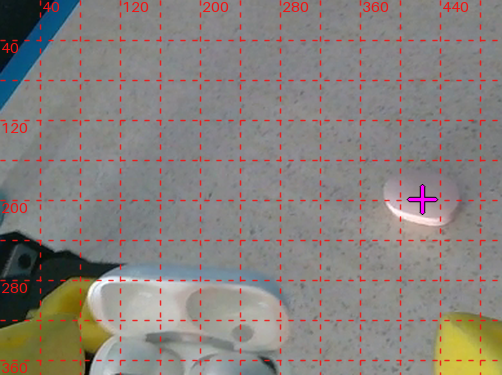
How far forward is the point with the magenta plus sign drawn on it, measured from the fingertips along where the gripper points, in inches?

10.8 inches

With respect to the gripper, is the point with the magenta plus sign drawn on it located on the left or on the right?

Right

